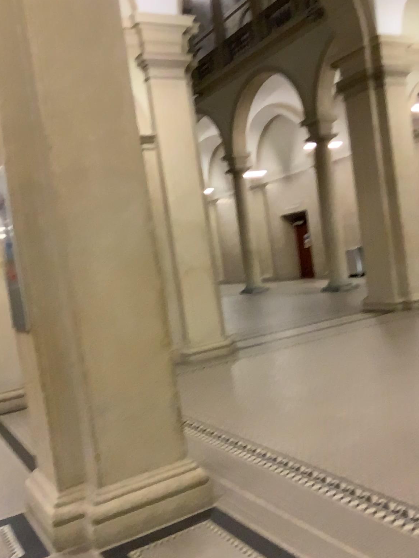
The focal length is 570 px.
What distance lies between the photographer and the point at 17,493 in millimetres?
3934

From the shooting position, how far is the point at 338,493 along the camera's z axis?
3.16 meters

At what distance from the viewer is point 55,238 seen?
10.4 ft

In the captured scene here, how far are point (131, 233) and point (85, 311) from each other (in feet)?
1.70

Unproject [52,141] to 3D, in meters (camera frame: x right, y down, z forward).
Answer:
(-0.84, -0.74, 3.07)

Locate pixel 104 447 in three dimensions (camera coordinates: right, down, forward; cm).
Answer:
(-59, 95, 321)

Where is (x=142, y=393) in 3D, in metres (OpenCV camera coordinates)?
(-0.38, 0.66, 3.26)

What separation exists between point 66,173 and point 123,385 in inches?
47.6

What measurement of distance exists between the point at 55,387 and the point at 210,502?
1.10 m

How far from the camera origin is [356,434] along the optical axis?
13.2ft

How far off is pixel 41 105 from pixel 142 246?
0.92 m

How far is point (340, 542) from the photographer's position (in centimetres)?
266

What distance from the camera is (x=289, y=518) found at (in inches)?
117

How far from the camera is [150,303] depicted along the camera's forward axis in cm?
330

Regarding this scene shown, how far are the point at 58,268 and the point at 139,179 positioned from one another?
0.69 metres

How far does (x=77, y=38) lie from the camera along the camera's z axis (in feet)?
10.3

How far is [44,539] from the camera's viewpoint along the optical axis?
311cm

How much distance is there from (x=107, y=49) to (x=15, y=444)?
3.38 metres
